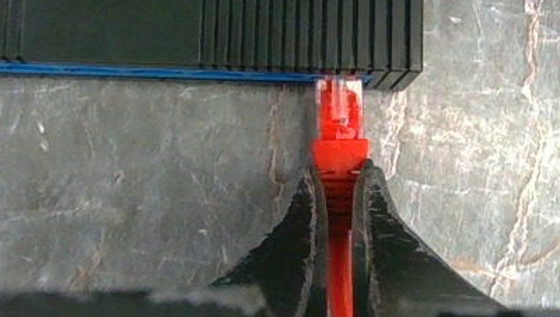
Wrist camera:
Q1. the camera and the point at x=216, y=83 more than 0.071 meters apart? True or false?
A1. True

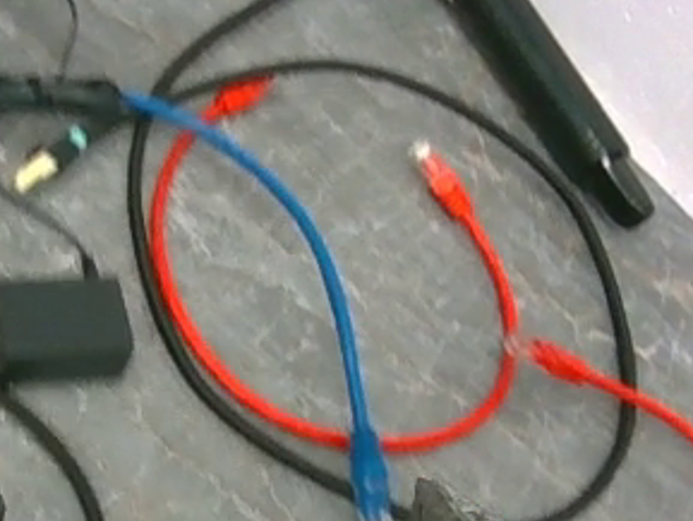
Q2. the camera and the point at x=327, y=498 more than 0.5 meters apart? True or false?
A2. False

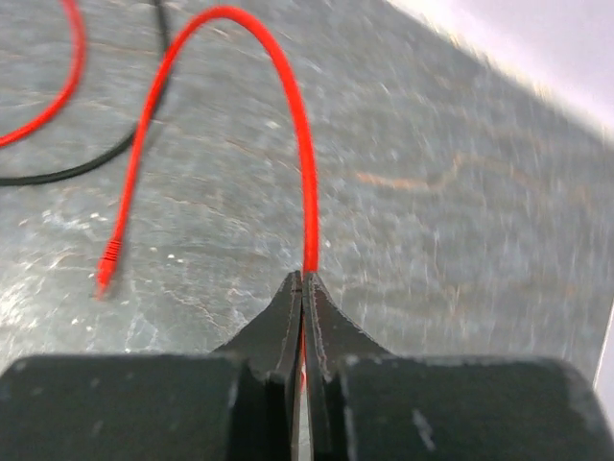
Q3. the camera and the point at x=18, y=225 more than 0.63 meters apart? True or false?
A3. False

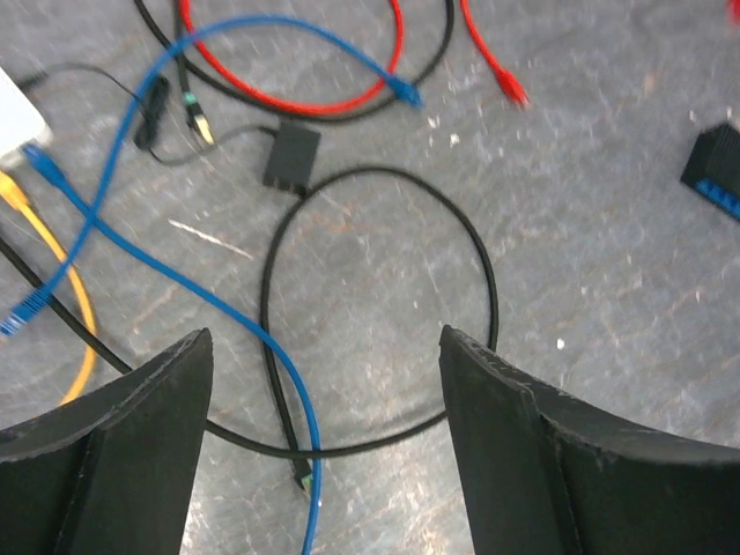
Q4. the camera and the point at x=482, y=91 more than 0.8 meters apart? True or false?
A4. False

